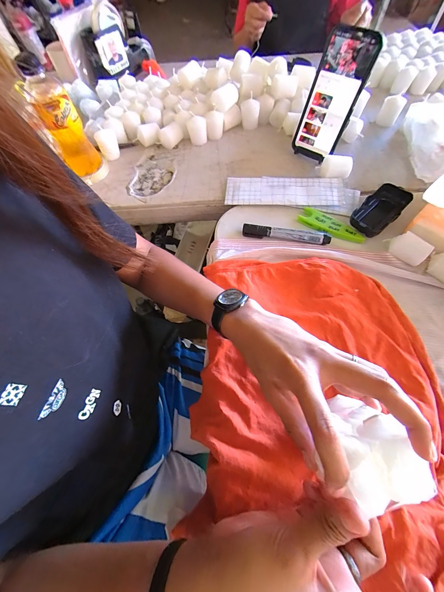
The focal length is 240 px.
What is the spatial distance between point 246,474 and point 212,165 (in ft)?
1.614

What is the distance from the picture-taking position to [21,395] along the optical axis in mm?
174

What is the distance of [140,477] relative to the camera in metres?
0.345

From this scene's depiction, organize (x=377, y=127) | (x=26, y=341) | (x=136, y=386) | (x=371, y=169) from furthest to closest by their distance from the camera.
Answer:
1. (x=377, y=127)
2. (x=371, y=169)
3. (x=136, y=386)
4. (x=26, y=341)

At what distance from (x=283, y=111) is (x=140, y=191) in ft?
1.105

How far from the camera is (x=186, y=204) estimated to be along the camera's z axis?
435 millimetres

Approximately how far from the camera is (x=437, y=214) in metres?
0.333

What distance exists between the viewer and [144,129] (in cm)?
49.8

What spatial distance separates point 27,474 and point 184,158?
51.5cm

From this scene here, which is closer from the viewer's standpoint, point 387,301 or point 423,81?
point 387,301

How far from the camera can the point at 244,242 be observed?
38.4cm

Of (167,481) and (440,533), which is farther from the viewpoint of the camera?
(167,481)

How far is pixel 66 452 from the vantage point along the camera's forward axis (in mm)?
211

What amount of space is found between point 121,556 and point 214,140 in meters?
0.630

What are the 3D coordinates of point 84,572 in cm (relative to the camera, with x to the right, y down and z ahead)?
(-11.5, 23.1, 20.1)

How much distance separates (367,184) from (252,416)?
0.444 m

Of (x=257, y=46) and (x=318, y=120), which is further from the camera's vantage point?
(x=257, y=46)

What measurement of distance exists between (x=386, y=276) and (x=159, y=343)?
15.31 inches

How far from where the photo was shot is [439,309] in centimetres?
32.7

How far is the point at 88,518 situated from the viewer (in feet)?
0.987

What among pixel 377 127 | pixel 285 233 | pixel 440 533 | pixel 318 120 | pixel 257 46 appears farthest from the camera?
pixel 257 46

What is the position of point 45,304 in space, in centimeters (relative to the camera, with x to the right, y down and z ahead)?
(-13.6, 0.6, 18.6)

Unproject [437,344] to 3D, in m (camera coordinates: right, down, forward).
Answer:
(0.272, 0.061, 0.304)
